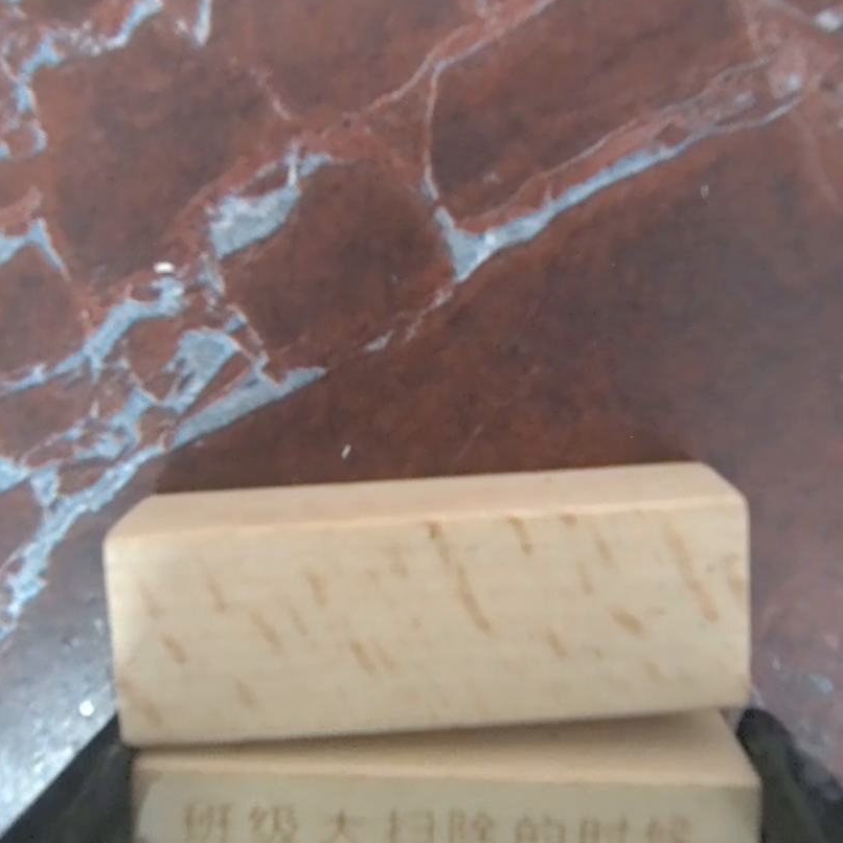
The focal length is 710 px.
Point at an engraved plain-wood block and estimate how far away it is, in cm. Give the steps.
Pixel: (552, 595)
Opposite edges: (111, 623), (748, 585)
Size in the image = sqrt((748 - 111)^2 + (623 - 585)^2) = 638 px
Actual size: about 7.5 cm
Distance = focal length * actual size / size in the image = 710 * 7.5 / 638 = 8.3 cm
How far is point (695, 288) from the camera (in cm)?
9.5
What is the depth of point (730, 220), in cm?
9.4
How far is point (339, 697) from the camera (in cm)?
8.4
